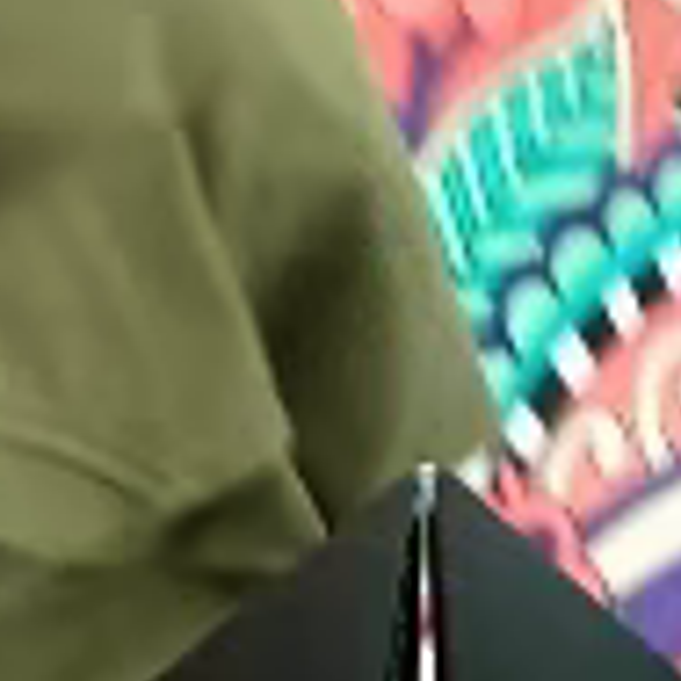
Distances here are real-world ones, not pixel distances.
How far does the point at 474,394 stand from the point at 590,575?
0.088 m

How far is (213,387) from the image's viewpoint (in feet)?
1.675

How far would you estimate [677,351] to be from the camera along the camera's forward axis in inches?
26.05

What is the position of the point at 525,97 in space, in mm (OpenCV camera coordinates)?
(66, -87, 619)

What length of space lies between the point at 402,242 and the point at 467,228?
44 mm

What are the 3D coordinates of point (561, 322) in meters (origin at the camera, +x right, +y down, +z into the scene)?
(0.079, -0.006, 0.624)

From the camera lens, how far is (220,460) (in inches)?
20.14

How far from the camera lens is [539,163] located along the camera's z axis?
2.038 ft

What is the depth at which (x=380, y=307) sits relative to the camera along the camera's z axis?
1.828ft

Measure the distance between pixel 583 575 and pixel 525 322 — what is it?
9.4cm

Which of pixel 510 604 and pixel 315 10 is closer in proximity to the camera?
pixel 510 604

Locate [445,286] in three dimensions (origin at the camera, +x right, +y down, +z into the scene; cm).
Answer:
(3.5, -1.8, 58.4)

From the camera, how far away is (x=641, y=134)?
655 millimetres

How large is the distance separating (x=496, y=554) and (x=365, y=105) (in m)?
0.428

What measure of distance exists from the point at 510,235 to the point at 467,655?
48.6 centimetres

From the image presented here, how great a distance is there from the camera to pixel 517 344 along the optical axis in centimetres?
61.0

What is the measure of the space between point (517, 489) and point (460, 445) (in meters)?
0.036

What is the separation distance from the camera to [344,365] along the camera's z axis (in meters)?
0.551

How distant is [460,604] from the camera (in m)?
0.137
